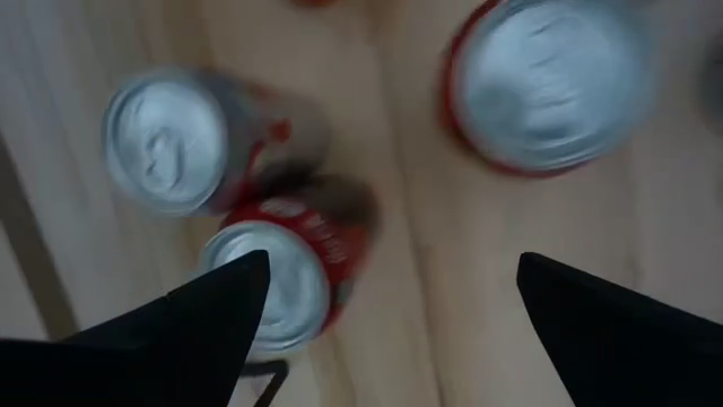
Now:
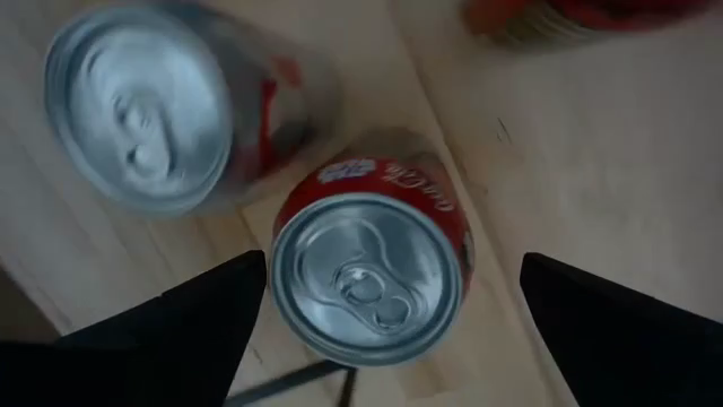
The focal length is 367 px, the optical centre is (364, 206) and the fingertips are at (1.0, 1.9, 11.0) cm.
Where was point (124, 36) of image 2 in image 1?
[165, 93]
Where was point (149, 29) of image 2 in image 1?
[183, 92]
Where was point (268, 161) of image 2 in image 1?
[246, 191]
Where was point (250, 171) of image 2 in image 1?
[231, 196]
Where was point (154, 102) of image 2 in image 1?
[175, 138]
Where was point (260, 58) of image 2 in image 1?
[258, 120]
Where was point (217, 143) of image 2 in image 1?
[212, 173]
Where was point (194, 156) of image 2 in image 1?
[194, 179]
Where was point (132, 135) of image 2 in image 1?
[155, 156]
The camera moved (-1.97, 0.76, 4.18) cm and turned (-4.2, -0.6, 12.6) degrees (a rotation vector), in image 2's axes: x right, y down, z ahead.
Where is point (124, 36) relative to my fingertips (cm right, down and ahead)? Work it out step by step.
Same point in image 1: (165, 93)
Lens distortion: small
Without the rotation = (165, 93) rotated by (4.2, 0.6, -12.6) degrees = (143, 111)
Parallax in y = 111 − 36 = 75 px
Pixels from centre = 111 − 206 = -95 px
Depth = (focal length × move down − pixels from centre × move ahead) / parallax = (367 × 0.76 − (-95) × 4.18) / 75 = (278.92 − (-397.1)) / 75 = 676.02 / 75 = 9.0 cm
Right of the camera = (x − centre x) × depth / focal length = (124 − 364) × 9.0 / 367 = -5.9 cm
Down from the camera = (y − centre y) × depth / focal length = (36 − 206) × 9.0 / 367 = -4.2 cm
From the fingertips = (right, down, depth) − fingertips = (-5.9, -4.2, 9.0) − (1.0, 1.9, 11.0) = (-6.9, -6.1, -2.0) cm
Between the fingers? no
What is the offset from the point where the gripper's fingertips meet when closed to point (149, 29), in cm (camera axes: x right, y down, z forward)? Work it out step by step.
Same point in image 1: (183, 92)
Lens distortion: small
Without the rotation = (183, 92) rotated by (4.2, 0.6, -12.6) degrees = (160, 106)
Parallax in y = 106 − 29 = 77 px
Pixels from centre = 106 − 206 = -100 px
Depth = (focal length × move down − pixels from centre × move ahead) / parallax = (367 × 0.76 − (-100) × 4.18) / 77 = (278.92 − (-418)) / 77 = 696.92 / 77 = 9.1 cm
Right of the camera = (x − centre x) × depth / focal length = (149 − 364) × 9.1 / 367 = -5.3 cm
Down from the camera = (y − centre y) × depth / focal length = (29 − 206) × 9.1 / 367 = -4.4 cm
From the fingertips = (right, down, depth) − fingertips = (-5.3, -4.4, 9.1) − (1.0, 1.9, 11.0) = (-6.3, -6.3, -1.9) cm
Between the fingers? no
